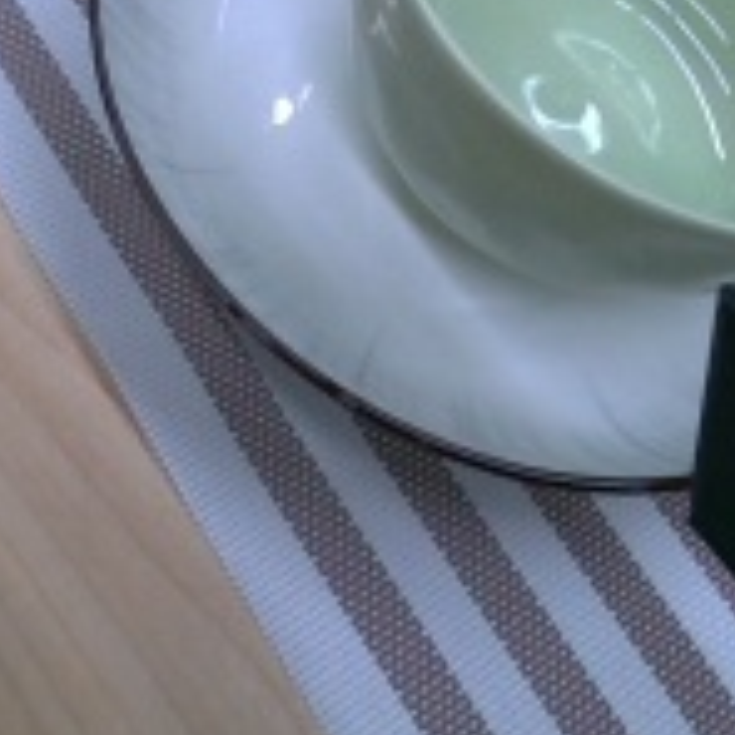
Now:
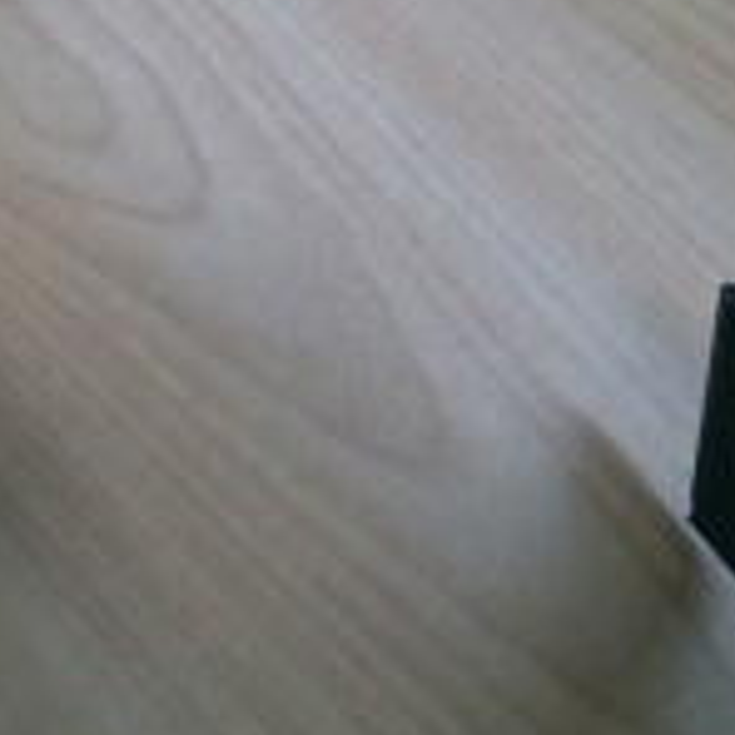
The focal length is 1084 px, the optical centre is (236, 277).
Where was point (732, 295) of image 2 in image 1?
on the gripper
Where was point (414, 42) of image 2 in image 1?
out of view
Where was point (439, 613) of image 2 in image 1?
out of view
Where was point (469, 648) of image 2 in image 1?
out of view
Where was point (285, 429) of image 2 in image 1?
out of view
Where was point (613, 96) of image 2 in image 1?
out of view
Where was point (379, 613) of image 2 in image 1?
out of view
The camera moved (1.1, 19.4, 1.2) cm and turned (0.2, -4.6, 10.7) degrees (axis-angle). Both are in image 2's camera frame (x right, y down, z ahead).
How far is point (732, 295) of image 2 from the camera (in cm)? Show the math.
Match in image 1: it moves with the camera, so can't triangulate
Estimated depth ≈ 8.7 cm
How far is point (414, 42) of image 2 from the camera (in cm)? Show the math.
Match in image 1: out of view, so can't triangulate
Estimated depth ≈ 13.0 cm
